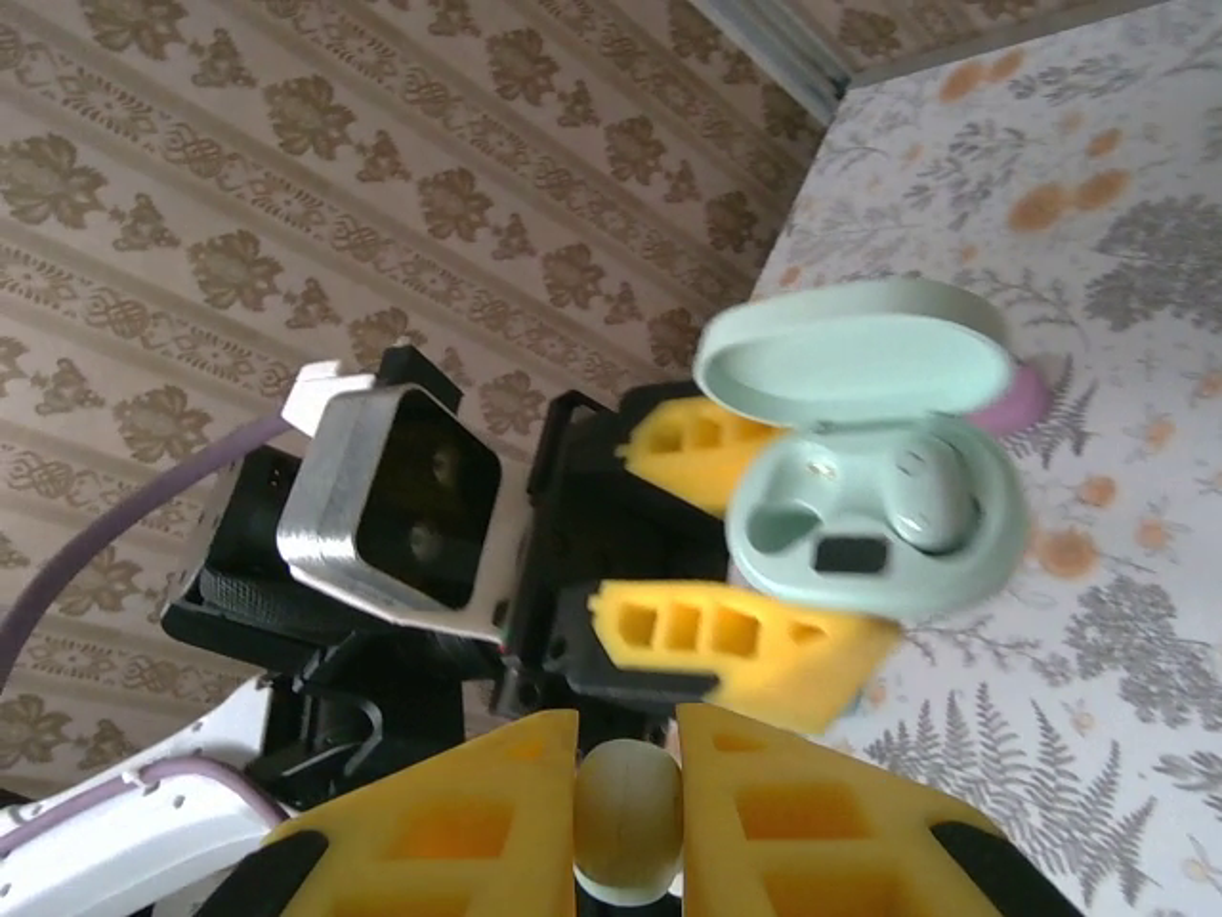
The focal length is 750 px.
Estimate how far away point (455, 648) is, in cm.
23.5
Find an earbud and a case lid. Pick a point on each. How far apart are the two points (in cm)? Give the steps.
Earbud: at (927, 495), depth ≈ 13.5 cm
Case lid: at (867, 352), depth ≈ 14.6 cm
Difference across the image ≈ 2.8 cm
Depth difference = 14.6 − 13.5 = 1.1 cm
Straight-line distance = √(difference across the image² + depth difference²) = √(2.8² + 1.1²) = 3.0 cm
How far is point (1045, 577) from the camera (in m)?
0.425
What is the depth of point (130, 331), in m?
0.593
